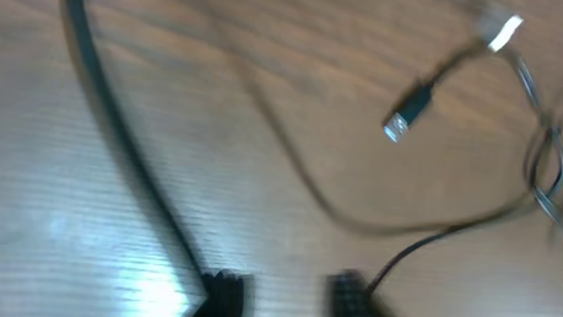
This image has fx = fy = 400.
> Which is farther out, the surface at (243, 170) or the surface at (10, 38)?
surface at (243, 170)
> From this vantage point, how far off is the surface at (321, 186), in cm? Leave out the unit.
26.9
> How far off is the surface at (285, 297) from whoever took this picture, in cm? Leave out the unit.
28.1
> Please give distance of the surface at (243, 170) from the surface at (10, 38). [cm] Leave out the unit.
14.2
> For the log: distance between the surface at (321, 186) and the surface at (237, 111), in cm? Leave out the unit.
7.7
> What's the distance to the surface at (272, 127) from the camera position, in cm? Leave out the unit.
25.0
